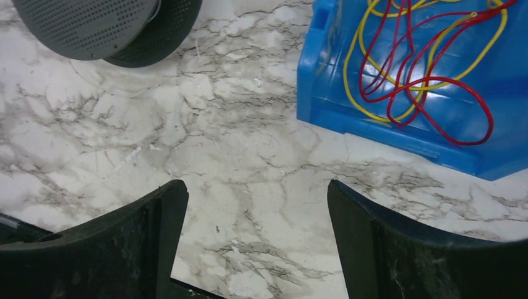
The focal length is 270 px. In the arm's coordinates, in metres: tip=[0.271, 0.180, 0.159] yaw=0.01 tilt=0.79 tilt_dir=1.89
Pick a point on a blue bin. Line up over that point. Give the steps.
Blue bin: at (490, 160)
Spot straight below the gripper: (301, 151)
Error right in the image ≈ 0.144 m
Error up in the image ≈ 0.006 m (as if seen from straight overhead; perspective puts the point's pixel below the landing spot)
Image right, in the arm's axes = (cos(yaw), sin(yaw)) = (cos(0.01), sin(0.01)) = (1.000, 0.010)
Image up, in the arm's axes = (-sin(yaw), cos(yaw)) = (-0.010, 1.000)
Move = error right × image right + error up × image up = 0.144 × (1.000, 0.010) + 0.006 × (-0.010, 1.000) = (0.144, 0.007) m
Goal = tip + move = (0.271, 0.180) + (0.144, 0.007) = (0.415, 0.187) m
Distance to move = √(0.144² + 0.007²) = 0.144 m
Lined up before the move (within 0.02 m)? 0.144 ≥ 0.02, so no
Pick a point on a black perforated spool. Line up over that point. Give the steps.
Black perforated spool: at (84, 28)
Spot straight below the gripper: (301, 151)
Error right in the image ≈ -0.199 m
Error up in the image ≈ 0.124 m
Image right, in the arm's axes = (cos(yaw), sin(yaw)) = (cos(0.01), sin(0.01)) = (1.000, 0.010)
Image up, in the arm's axes = (-sin(yaw), cos(yaw)) = (-0.010, 1.000)
Move = error right × image right + error up × image up = -0.199 × (1.000, 0.010) + 0.124 × (-0.010, 1.000) = (-0.200, 0.122) m
Goal = tip + move = (0.271, 0.180) + (-0.200, 0.122) = (0.071, 0.302) m
Distance to move = √((-0.200)² + 0.122²) = 0.234 m
Lined up before the move (within 0.02 m)? 0.234 ≥ 0.02, so no
